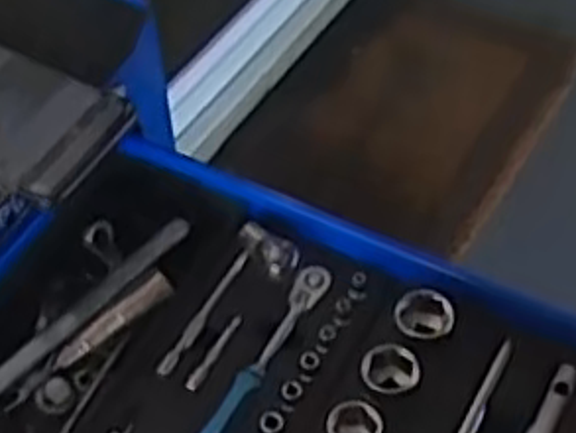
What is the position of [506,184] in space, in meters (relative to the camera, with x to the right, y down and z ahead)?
(0.338, -0.051, 1.699)

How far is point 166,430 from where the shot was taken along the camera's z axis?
1.750 feet

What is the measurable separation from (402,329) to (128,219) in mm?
163

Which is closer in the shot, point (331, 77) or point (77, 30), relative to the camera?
point (77, 30)

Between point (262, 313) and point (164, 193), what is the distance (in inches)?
3.74

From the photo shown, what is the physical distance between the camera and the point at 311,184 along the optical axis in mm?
1809

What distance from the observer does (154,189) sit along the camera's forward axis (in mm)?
615

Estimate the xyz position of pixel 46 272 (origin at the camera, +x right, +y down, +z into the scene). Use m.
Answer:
(-0.134, 0.031, 0.607)

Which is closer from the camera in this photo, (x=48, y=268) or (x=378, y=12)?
(x=48, y=268)

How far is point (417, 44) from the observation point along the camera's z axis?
1.821 m

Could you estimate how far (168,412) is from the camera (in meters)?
0.537

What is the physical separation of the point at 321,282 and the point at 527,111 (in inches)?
50.67

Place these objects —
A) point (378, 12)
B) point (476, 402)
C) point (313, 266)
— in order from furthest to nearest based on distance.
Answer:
point (378, 12)
point (313, 266)
point (476, 402)

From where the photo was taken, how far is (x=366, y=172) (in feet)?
5.869

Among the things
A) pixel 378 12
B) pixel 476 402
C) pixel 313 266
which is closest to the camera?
pixel 476 402

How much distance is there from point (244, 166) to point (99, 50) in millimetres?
1149

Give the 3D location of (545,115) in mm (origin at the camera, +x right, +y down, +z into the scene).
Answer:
(424, -167, 1800)

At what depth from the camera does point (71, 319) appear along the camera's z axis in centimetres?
55.0

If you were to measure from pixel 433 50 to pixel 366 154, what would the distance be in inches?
8.26

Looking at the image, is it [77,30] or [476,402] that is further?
[77,30]

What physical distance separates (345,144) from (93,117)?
127.7 cm

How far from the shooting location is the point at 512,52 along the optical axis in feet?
5.881

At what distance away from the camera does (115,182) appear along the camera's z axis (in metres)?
0.610
